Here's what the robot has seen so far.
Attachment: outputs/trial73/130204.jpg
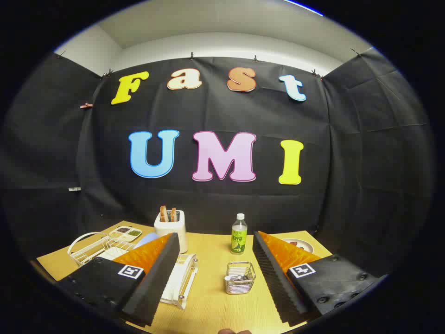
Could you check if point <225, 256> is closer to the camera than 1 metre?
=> yes
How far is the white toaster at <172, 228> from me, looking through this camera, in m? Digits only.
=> 0.493
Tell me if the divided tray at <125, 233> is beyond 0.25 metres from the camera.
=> yes
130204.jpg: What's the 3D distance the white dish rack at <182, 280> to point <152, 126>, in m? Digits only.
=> 0.880
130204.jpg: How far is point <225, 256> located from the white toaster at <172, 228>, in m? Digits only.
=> 0.256
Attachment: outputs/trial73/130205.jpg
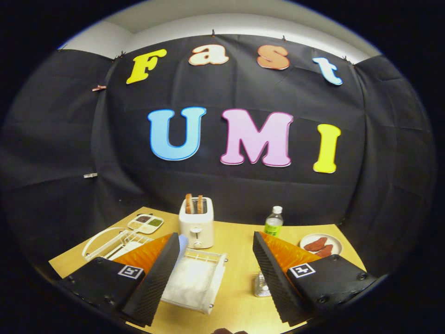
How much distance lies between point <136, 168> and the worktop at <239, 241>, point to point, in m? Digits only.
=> 0.705
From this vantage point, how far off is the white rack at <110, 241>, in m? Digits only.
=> 0.346
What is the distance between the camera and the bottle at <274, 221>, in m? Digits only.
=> 0.466
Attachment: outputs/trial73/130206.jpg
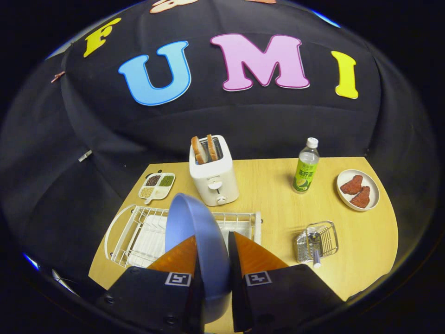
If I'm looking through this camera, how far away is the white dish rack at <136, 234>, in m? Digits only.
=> 0.399
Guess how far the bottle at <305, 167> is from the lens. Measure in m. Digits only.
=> 0.381
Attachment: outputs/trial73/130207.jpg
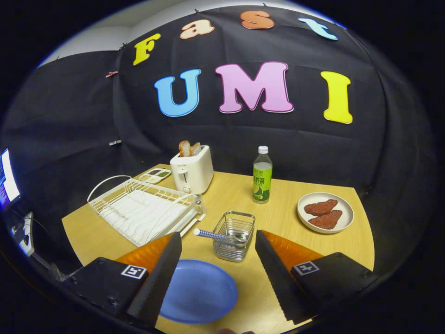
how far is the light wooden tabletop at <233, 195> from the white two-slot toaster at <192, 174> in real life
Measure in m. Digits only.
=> 0.178
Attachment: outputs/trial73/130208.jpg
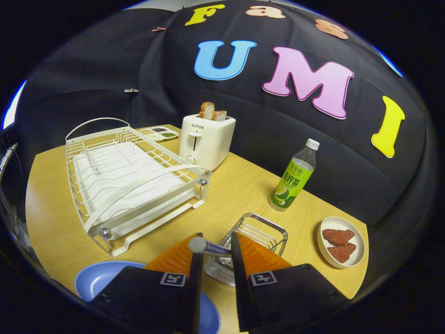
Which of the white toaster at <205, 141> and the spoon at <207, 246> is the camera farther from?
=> white toaster
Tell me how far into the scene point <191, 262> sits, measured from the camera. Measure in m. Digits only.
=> 0.084
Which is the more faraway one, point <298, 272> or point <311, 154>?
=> point <311, 154>
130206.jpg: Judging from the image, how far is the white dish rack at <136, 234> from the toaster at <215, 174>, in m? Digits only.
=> 0.355
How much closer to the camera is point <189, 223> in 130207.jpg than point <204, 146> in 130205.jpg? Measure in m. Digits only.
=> 0.303
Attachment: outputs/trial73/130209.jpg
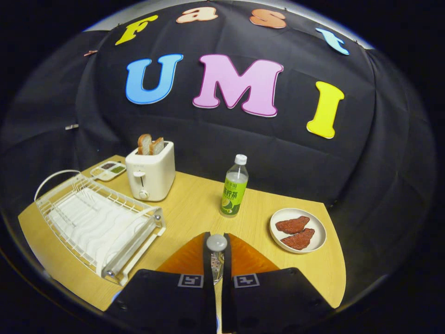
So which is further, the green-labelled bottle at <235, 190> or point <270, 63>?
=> point <270, 63>
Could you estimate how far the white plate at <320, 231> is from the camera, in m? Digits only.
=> 0.365
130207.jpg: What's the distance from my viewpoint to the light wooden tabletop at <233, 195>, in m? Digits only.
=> 0.562
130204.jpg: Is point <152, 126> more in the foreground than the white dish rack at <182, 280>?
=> no
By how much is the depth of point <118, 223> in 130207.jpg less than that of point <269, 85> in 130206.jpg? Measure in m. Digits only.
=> 0.071
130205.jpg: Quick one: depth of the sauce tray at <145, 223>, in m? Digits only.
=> 0.590
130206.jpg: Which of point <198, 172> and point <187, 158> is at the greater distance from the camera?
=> point <187, 158>
